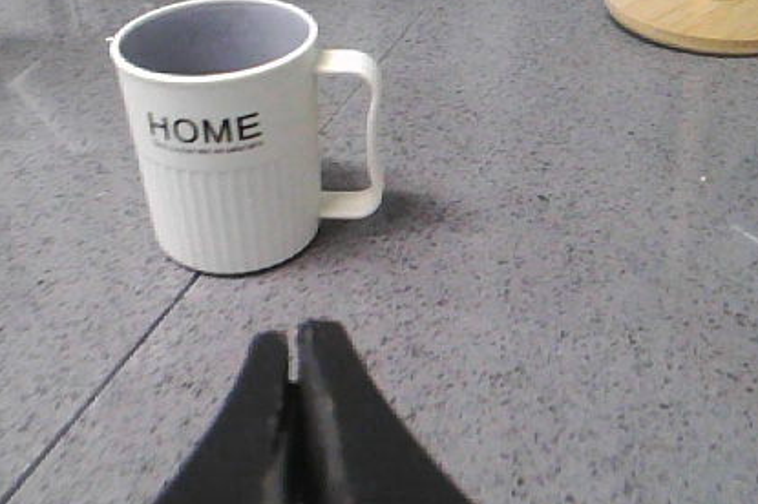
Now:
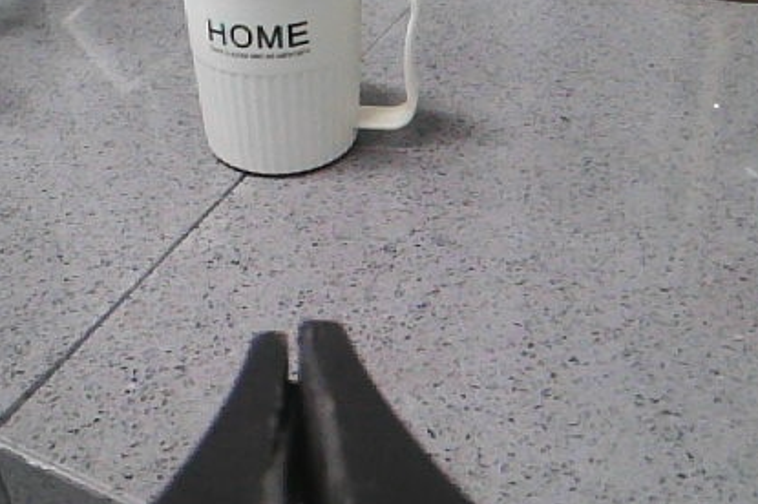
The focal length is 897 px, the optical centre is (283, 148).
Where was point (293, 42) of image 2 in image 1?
[243, 135]
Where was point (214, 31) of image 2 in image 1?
[156, 126]
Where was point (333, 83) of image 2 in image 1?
[290, 175]
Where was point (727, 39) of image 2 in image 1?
[709, 100]
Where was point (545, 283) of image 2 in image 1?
[533, 402]
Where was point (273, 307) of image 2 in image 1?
hidden
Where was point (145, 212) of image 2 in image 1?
[86, 325]
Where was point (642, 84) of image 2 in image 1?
[622, 154]
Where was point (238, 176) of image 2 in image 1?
[190, 276]
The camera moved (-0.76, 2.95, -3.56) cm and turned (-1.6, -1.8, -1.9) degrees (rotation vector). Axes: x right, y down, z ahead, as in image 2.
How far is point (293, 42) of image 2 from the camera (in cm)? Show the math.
Match in image 1: (243, 135)
Lens distortion: small
With the camera's turn undone = (243, 135) rotated by (1.6, 1.8, 1.9) degrees = (272, 109)
Shift in y = 109 - 42 = 67 px
Pixels from centre = 109 - 148 = -39 px
Depth = (focal length * move down - pixels from centre * move ahead) / shift = (897 * 2.95 - (-39) * (-3.56)) / 67 = (2646.15 - 138.84) / 67 = 2507.31 / 67 = 37.4 cm
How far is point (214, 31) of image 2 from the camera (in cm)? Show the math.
Match in image 1: (156, 126)
Lens distortion: small
With the camera's turn undone = (156, 126) rotated by (1.6, 1.8, 1.9) degrees = (186, 97)
Shift in y = 97 - 31 = 66 px
Pixels from centre = 97 - 148 = -51 px
Depth = (focal length * move down - pixels from centre * move ahead) / shift = (897 * 2.95 - (-51) * (-3.56)) / 66 = (2646.15 - 181.56) / 66 = 2464.59 / 66 = 37.3 cm
